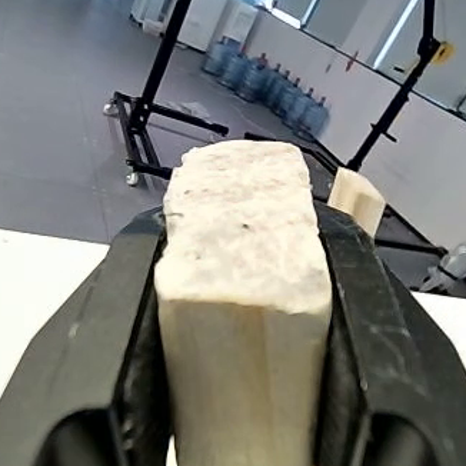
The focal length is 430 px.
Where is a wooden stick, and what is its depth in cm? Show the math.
Pixel: (242, 273)
Edges: (159, 313), (330, 313)
Size in the image = 330 − 159 = 171 px
Actual size ≈ 2.4 cm
Depth = focal length × actual size / size in the image = 430 × 2.4 / 171 = 6.0 cm
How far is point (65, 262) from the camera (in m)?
0.423
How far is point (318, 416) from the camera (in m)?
0.065
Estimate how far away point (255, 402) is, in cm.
6.5
